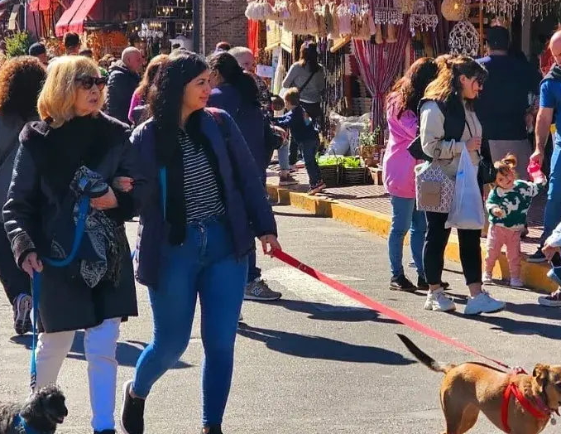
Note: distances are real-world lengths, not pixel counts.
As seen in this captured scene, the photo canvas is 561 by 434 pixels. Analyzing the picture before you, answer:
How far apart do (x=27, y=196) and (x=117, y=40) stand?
28.0m

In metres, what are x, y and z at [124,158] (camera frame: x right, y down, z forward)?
(-0.67, -0.25, 5.41)

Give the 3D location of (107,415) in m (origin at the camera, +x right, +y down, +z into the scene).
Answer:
(-0.73, 0.84, 5.36)

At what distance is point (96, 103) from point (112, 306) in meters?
0.86

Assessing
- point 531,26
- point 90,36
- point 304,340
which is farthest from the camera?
point 90,36

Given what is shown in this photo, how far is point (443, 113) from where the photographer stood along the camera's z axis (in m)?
8.56

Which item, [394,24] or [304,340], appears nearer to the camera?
[304,340]

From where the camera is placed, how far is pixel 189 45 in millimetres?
28841

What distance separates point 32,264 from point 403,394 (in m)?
2.42

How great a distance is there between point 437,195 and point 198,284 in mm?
3489

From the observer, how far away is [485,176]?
915 centimetres

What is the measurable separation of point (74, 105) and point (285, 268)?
226 inches

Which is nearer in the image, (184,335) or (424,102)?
(184,335)

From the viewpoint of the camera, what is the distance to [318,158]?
17069mm

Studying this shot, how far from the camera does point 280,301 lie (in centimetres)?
946

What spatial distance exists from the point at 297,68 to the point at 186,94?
12.4 metres

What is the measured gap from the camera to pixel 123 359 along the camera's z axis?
7.64m

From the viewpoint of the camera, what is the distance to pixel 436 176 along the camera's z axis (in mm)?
8792

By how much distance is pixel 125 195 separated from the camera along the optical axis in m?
5.35

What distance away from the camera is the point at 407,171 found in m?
9.50

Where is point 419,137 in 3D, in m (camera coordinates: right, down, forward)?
(0.98, -0.55, 8.82)

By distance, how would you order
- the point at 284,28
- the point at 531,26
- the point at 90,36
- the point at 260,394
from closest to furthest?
the point at 260,394, the point at 531,26, the point at 284,28, the point at 90,36
